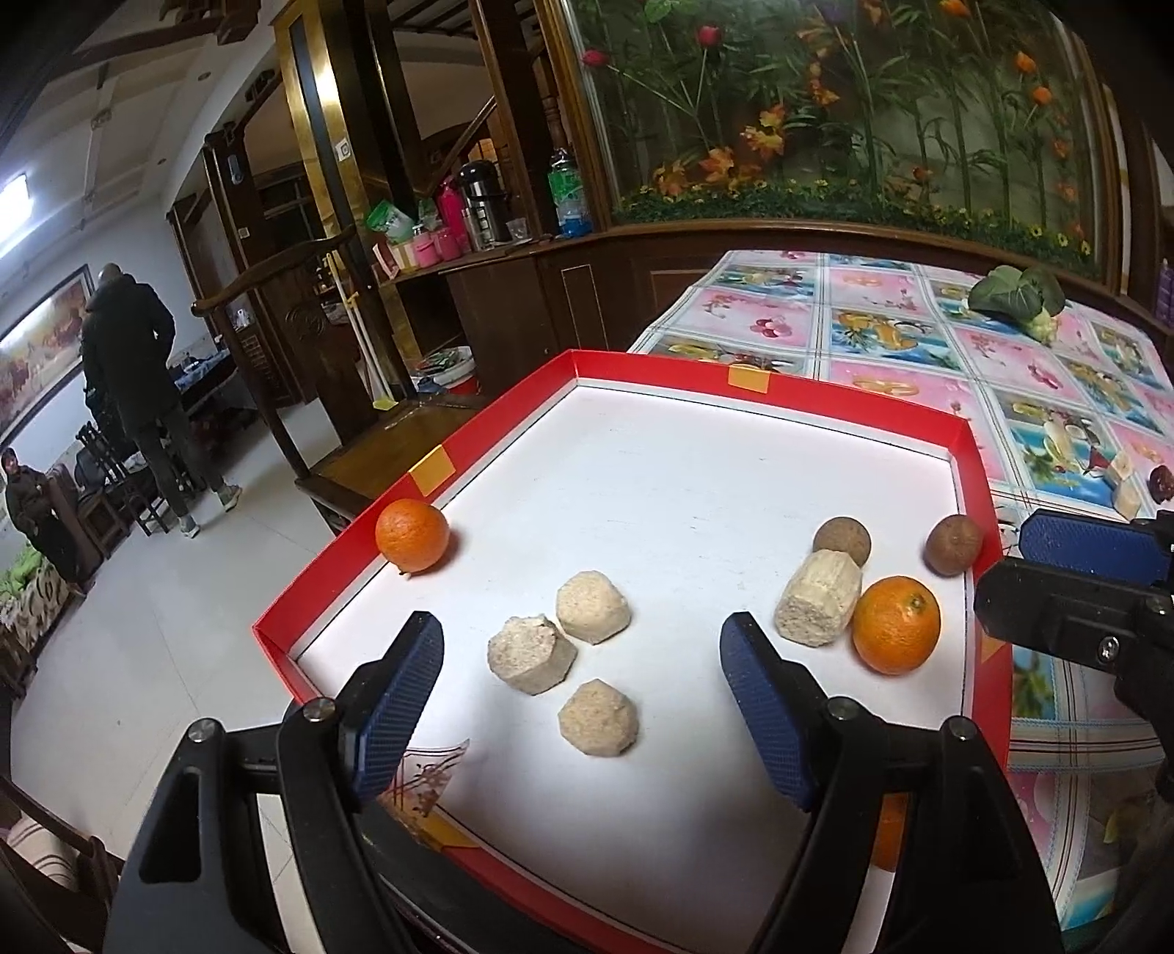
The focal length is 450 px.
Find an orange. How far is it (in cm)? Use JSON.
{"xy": [412, 535], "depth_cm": 18.2}
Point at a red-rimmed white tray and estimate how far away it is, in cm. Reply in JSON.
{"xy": [969, 470], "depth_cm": 16.0}
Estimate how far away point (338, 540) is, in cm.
18.5
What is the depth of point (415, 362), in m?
1.891
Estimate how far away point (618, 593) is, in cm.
15.3
